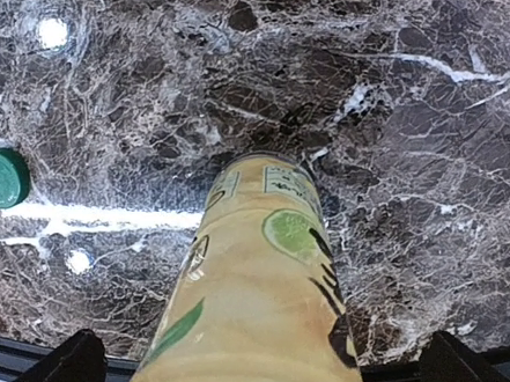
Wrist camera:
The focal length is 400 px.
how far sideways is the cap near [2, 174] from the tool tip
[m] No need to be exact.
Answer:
left 0.17 m
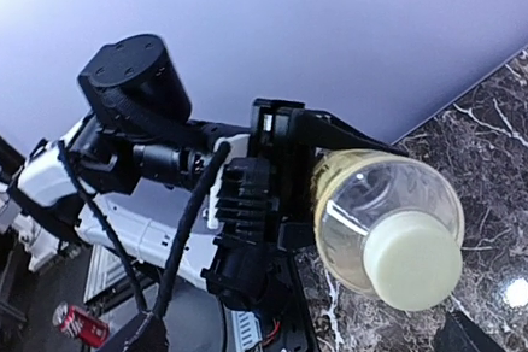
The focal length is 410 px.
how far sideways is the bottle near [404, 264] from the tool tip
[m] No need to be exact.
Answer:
right 0.03 m
